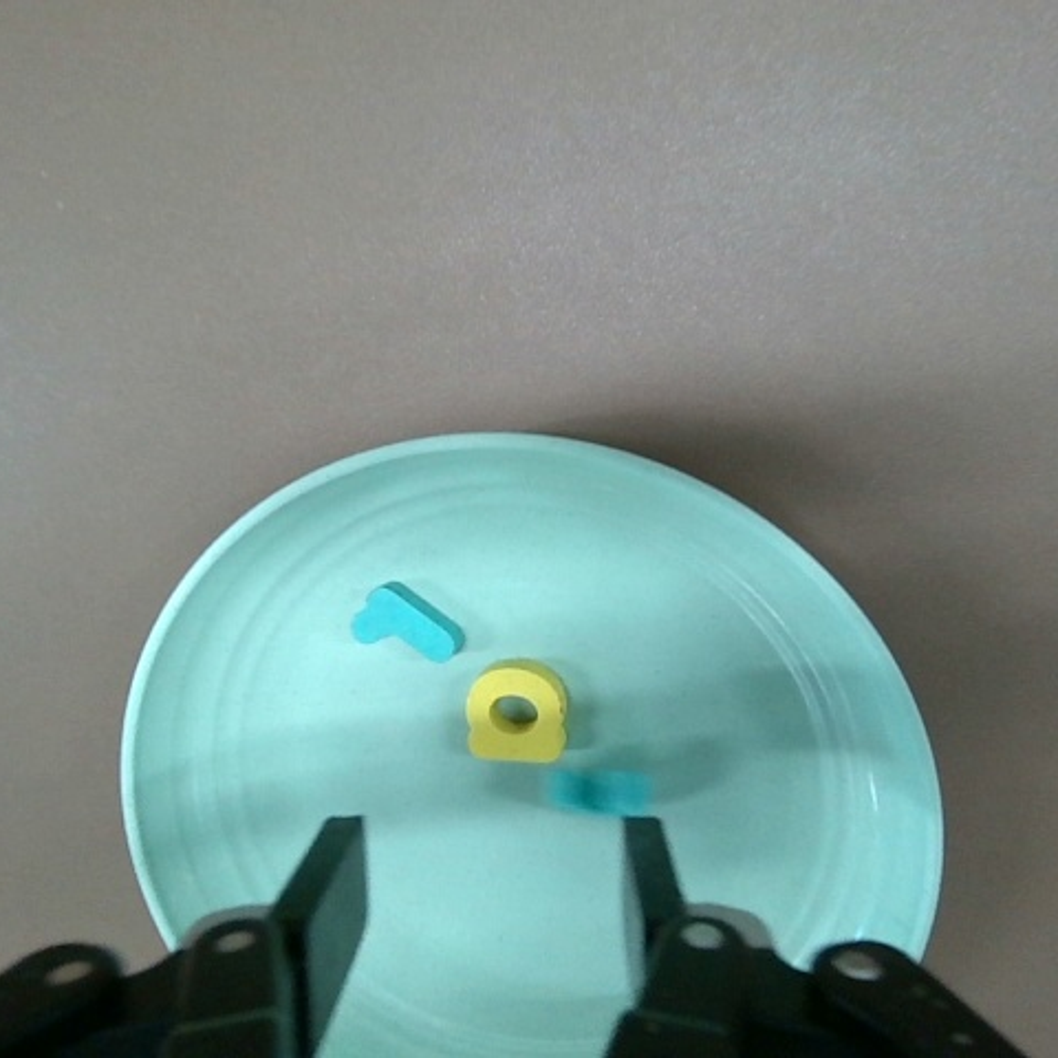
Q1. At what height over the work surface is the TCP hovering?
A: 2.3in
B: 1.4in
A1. A: 2.3in

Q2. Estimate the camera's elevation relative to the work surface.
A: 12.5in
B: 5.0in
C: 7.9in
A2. C: 7.9in

